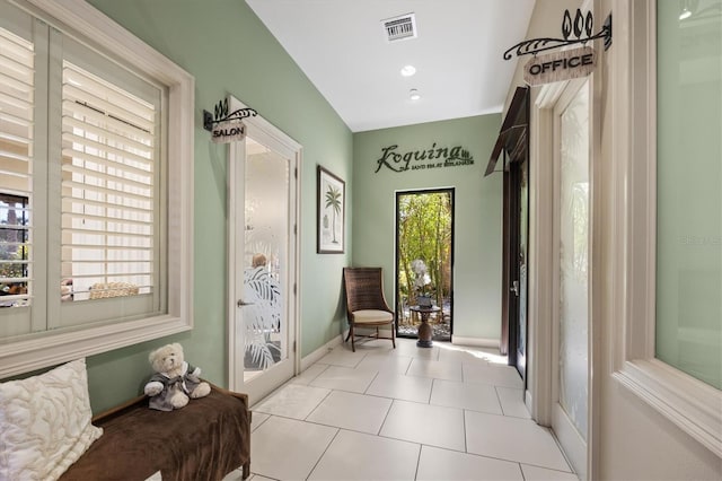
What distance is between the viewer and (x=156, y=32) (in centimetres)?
171

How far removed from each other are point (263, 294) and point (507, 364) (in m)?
2.94

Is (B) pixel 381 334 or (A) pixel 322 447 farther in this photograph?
(B) pixel 381 334

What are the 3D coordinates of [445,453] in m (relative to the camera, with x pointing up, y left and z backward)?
(-1.38, -0.54, -1.93)

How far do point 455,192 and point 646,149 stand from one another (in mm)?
3434

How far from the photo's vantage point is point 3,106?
3.84ft

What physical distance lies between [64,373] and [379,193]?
13.5ft

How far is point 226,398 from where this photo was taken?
5.58 feet

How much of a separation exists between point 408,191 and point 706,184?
3.94 metres

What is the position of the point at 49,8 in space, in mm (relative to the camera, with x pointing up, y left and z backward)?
(988, 1329, -1271)

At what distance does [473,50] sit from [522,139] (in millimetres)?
1007

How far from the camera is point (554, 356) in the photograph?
216 cm

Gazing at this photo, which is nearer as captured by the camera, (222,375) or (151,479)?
(151,479)

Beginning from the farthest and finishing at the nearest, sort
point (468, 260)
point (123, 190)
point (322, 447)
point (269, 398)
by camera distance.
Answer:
1. point (468, 260)
2. point (269, 398)
3. point (322, 447)
4. point (123, 190)

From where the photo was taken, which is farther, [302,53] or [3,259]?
[302,53]

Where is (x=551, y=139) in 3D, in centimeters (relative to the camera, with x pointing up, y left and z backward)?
(75, -141, -221)

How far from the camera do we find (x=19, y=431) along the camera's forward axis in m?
0.98

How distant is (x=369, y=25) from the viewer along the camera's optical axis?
8.65 ft

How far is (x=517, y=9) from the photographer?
246 cm

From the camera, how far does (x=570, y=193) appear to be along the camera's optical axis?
76.1 inches

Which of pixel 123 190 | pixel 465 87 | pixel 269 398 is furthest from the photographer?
pixel 465 87

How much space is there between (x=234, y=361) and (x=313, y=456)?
89 cm

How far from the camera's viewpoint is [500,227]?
4.24 metres
